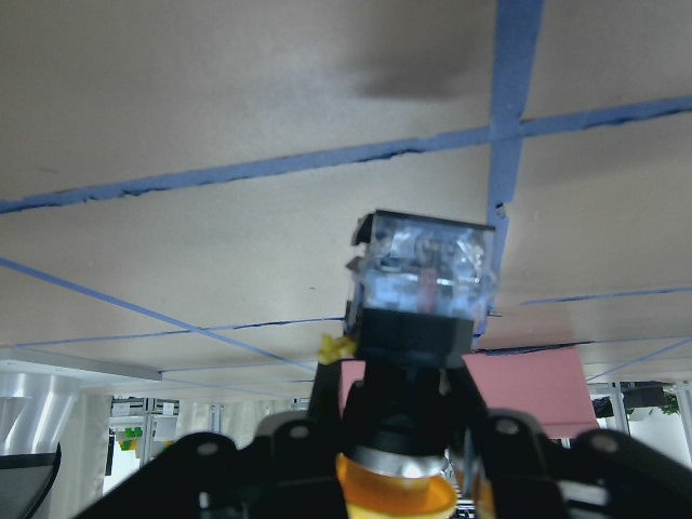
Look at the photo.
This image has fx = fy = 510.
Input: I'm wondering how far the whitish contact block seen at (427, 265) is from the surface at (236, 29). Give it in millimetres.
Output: 73 millimetres
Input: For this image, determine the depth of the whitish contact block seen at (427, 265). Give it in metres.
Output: 0.134 metres
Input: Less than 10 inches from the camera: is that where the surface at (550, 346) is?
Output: no
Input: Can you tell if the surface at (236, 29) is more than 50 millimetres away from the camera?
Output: yes
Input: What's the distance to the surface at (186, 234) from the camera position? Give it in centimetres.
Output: 22.5 centimetres
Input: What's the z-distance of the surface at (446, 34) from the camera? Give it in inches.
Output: 4.6 inches
